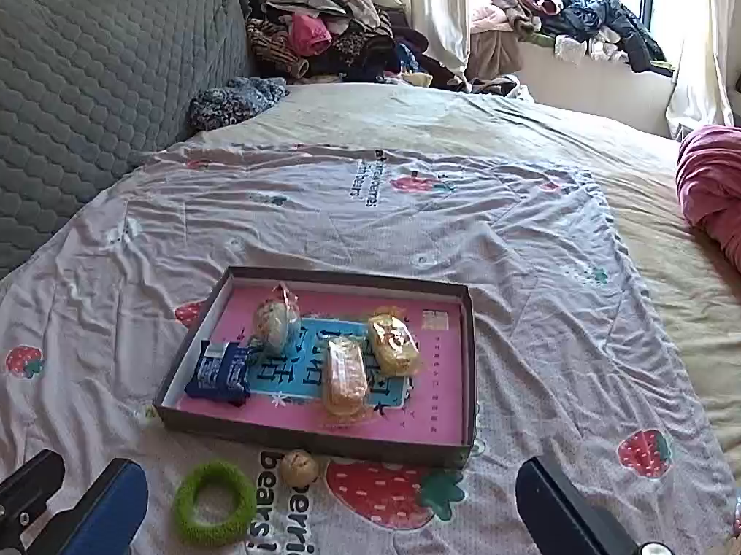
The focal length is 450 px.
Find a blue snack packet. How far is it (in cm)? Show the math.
Position in the image: (223, 367)
Opposite edges: (215, 400), (226, 342)
Size in pixels = sqrt((226 - 215)^2 + (400 - 342)^2) = 59 px
Actual size: about 6.1 cm
Depth = focal length * actual size / size in pixels = 450 * 6.1 / 59 = 46.5 cm
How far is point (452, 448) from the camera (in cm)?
35.4
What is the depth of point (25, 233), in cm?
68.5
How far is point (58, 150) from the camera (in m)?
0.740
